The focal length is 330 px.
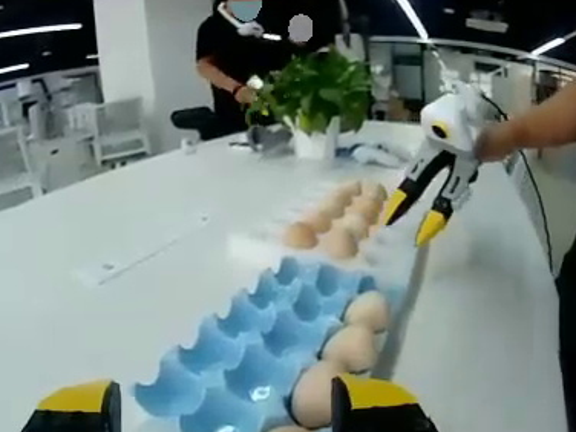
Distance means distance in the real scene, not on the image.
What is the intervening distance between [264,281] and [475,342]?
9.43 inches

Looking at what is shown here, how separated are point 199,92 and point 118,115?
1061mm

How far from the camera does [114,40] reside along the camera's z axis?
9.877ft

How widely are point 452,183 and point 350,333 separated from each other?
247mm

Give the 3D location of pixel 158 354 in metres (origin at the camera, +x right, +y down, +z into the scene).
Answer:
(-0.118, 0.132, 0.269)

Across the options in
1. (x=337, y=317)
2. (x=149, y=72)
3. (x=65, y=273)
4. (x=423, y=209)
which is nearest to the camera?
(x=337, y=317)

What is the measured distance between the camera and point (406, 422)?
73 millimetres

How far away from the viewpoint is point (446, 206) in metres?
0.369

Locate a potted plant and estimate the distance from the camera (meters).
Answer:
(314,94), 0.820 meters

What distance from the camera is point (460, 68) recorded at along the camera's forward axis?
195.68 inches

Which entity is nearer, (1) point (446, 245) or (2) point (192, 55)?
(1) point (446, 245)

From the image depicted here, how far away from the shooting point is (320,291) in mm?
329

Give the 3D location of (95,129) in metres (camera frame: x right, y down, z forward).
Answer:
(-1.608, -0.772, 2.365)

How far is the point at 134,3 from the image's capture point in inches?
104.85

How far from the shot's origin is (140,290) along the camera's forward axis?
0.364m

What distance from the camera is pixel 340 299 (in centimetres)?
30.0

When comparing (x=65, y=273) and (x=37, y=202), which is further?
(x=37, y=202)

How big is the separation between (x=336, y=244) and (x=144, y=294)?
23.8 centimetres

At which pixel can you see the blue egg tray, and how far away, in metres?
(233, 342), 0.254 metres
